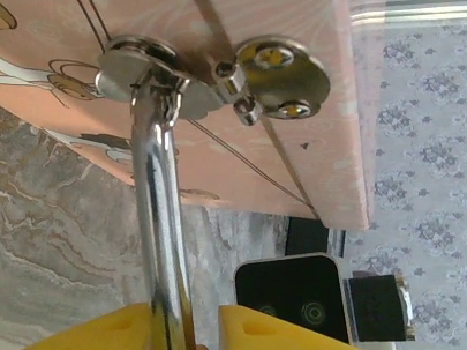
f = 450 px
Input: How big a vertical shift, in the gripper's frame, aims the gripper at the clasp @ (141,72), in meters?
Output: 0.055 metres up
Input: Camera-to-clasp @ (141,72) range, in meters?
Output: 0.064 metres
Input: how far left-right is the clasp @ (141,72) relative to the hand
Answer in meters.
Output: 0.007 metres left
